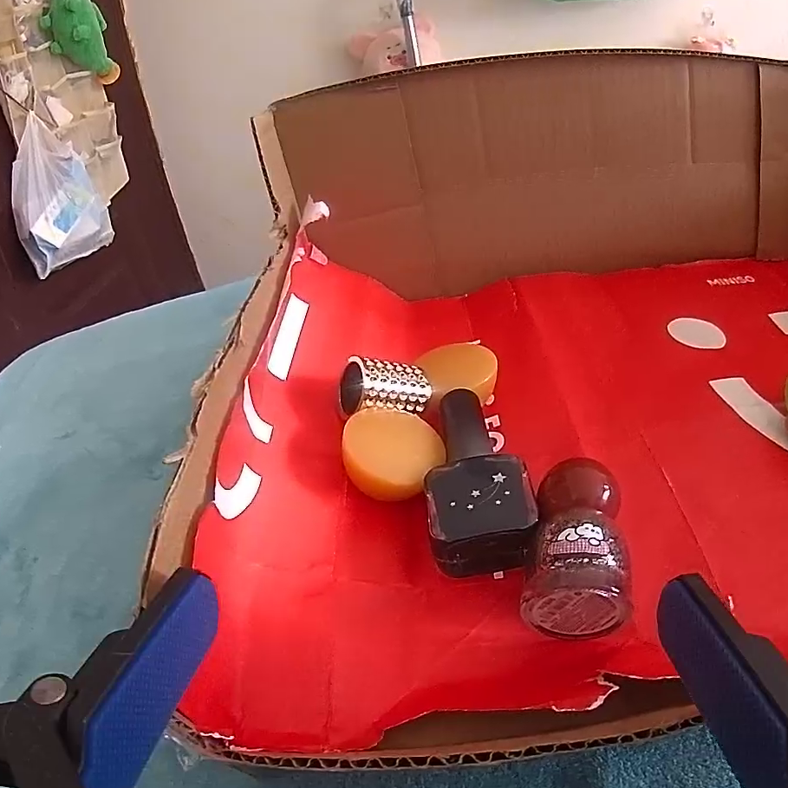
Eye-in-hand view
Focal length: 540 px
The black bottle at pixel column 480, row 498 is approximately 3.3cm in width.
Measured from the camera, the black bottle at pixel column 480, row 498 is 16.2cm away.
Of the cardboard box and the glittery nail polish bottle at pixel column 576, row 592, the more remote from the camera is the cardboard box.
